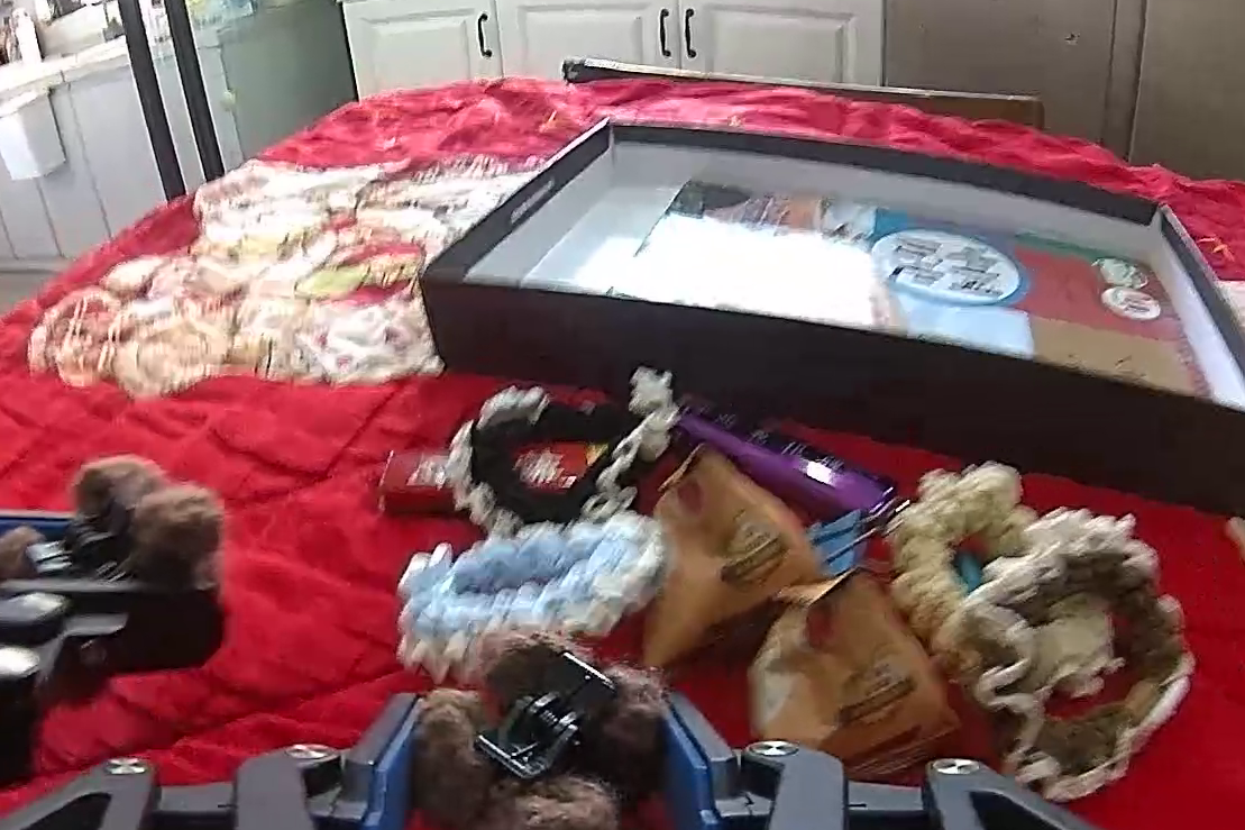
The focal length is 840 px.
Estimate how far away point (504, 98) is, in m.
0.636
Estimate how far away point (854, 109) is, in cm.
54.1
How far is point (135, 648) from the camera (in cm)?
14.9
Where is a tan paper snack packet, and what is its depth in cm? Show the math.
Location: (738, 546)
Edge pixels: (672, 477), (738, 622)
Size in pixels = sqrt((738 - 672)^2 + (622 - 477)^2) = 159 px
Physical size: about 3.8 cm
Distance from the camera = focal length * physical size / size in pixels = 840 * 3.8 / 159 = 20.1 cm
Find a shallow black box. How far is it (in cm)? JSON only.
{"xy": [506, 308], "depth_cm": 29.3}
